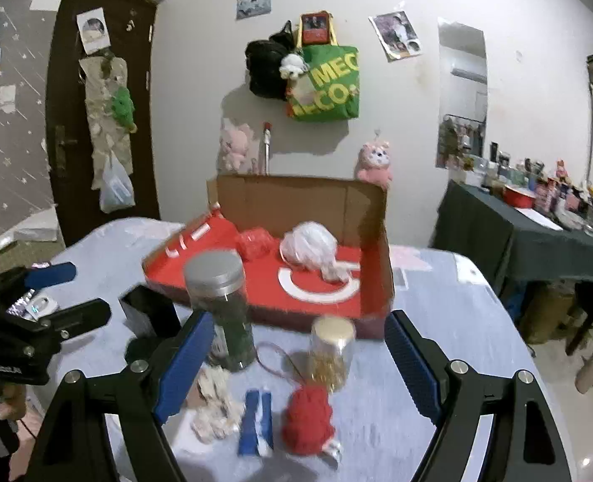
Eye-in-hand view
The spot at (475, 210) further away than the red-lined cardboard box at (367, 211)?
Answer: Yes.
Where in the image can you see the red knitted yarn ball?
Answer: (307, 413)
